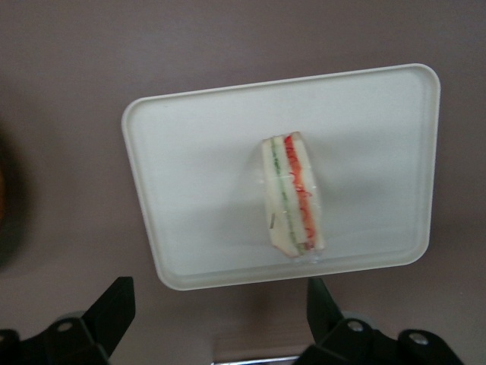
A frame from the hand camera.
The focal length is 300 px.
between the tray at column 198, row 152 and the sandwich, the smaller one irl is the sandwich.
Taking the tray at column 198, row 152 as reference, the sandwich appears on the right side in the photo.
